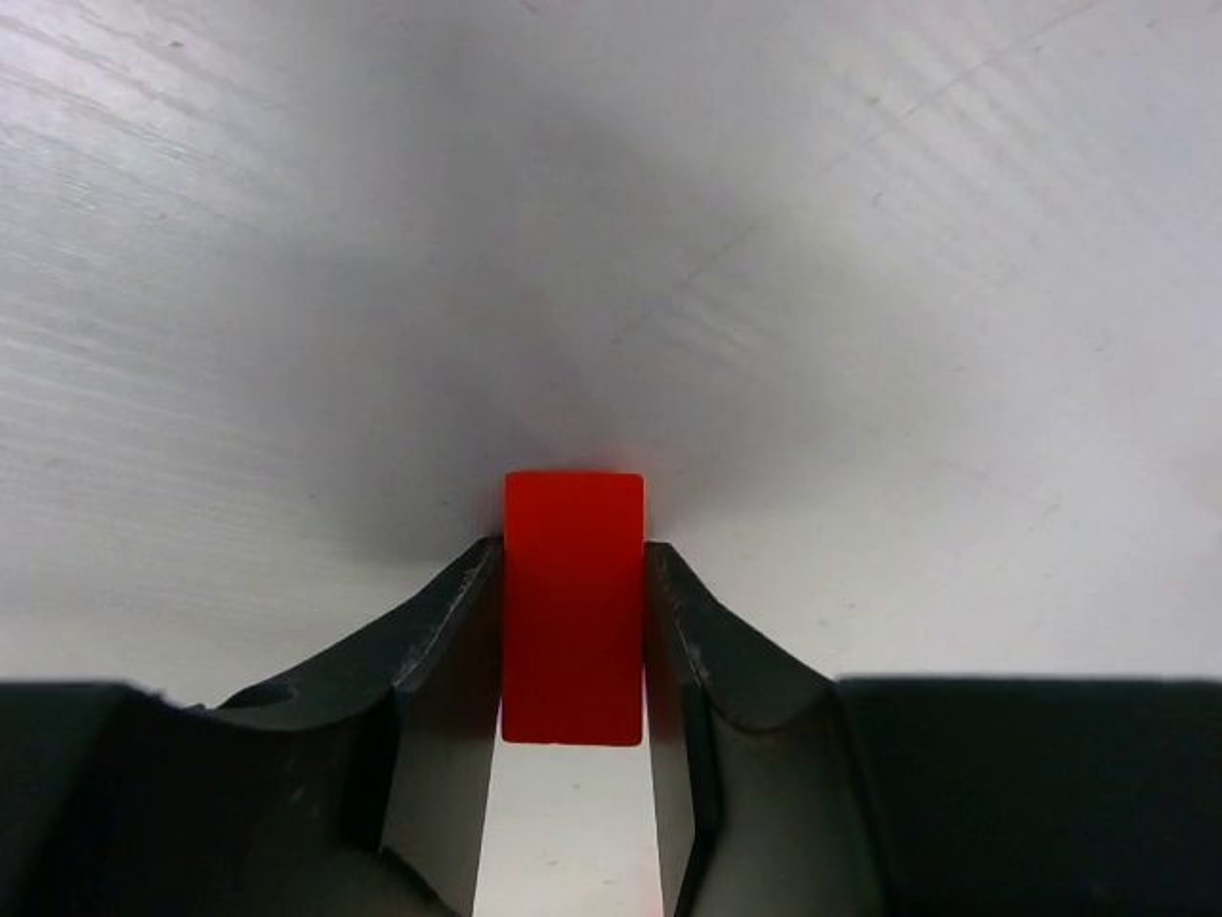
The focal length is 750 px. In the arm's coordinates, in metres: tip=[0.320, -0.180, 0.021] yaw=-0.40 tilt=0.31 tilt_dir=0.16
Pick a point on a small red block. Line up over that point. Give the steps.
Small red block: pixel (575, 524)
Going straight down, the gripper lands at: (576, 555)
Offset right in the image ≈ -0.001 m
Offset up in the image ≈ 0.016 m
Image right, in the arm's axes = (cos(yaw), sin(yaw)) = (cos(-0.40), sin(-0.40)) = (0.921, -0.389)
Image up, in the arm's axes = (-sin(yaw), cos(yaw)) = (0.389, 0.921)
Move = offset right × image right + offset up × image up = -0.001 × (0.921, -0.389) + 0.016 × (0.389, 0.921) = (0.005, 0.015) m
New position = tip + move = (0.320, -0.180) + (0.005, 0.015) = (0.325, -0.165) m
Distance to move = √(0.005² + 0.015²) = 0.016 m
Already lined up (within 0.02 m)? 0.016 < 0.02, so yes
